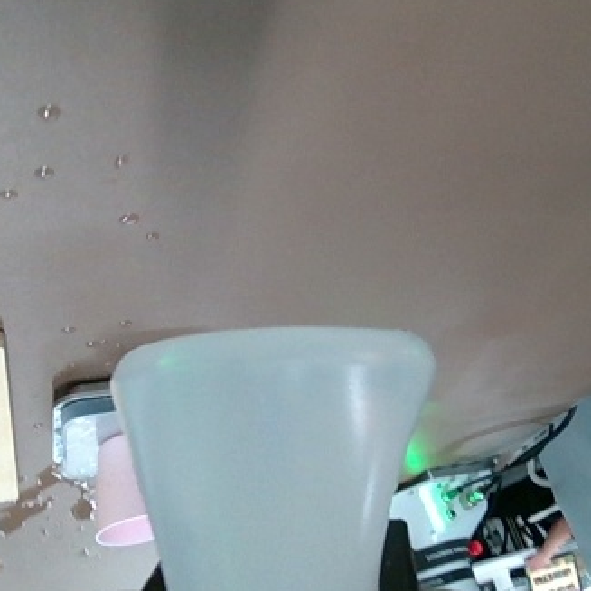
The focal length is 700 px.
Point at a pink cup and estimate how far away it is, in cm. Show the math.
Pixel: (123, 521)
Edge pixels: (116, 434), (125, 544)
Span in the image = √((125 - 116)² + (544 - 434)²) = 110 px
True span ≈ 9.7 cm
Distance from the camera = focal length × true span / span in the image = 700 × 9.7 / 110 = 61.7 cm
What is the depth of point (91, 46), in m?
0.339
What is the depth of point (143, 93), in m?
0.372
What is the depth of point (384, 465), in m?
0.130
